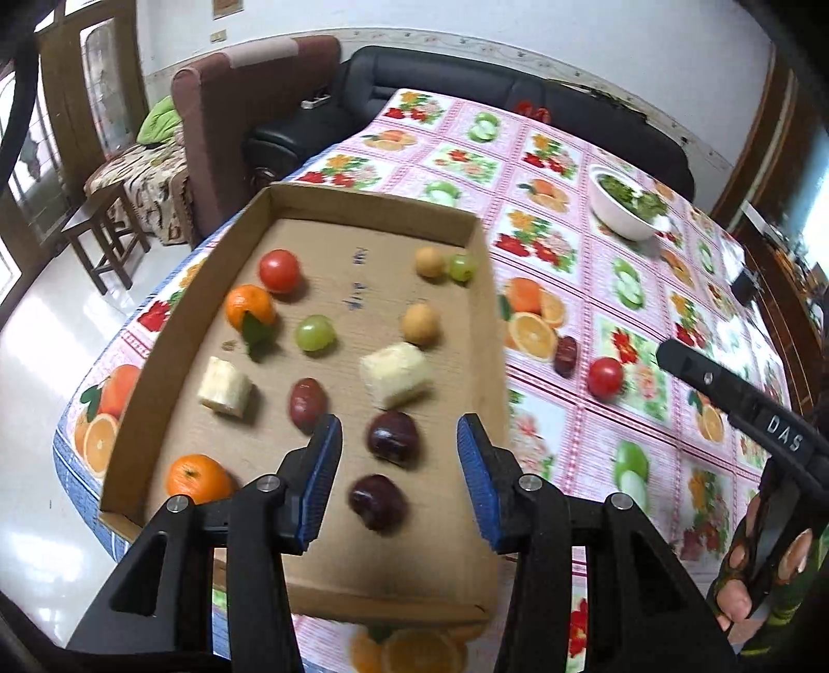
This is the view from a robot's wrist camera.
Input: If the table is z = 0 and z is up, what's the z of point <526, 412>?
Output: It's 0.0 cm up.
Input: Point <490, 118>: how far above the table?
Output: Its height is 4.5 cm.
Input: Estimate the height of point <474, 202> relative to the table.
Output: Its height is 0.0 cm.
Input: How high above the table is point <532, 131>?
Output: It's 4.6 cm up.
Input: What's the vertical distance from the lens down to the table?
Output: The camera is at 19.2 cm.
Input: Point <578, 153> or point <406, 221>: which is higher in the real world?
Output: It's point <578, 153>.
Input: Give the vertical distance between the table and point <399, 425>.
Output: It's 3.2 cm up.
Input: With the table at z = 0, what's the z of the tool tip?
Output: I'd estimate 6.4 cm.
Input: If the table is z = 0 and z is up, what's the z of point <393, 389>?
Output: Its height is 3.1 cm.
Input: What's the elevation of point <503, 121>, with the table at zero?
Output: Its height is 4.6 cm.
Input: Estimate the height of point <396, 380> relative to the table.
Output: It's 3.3 cm up.
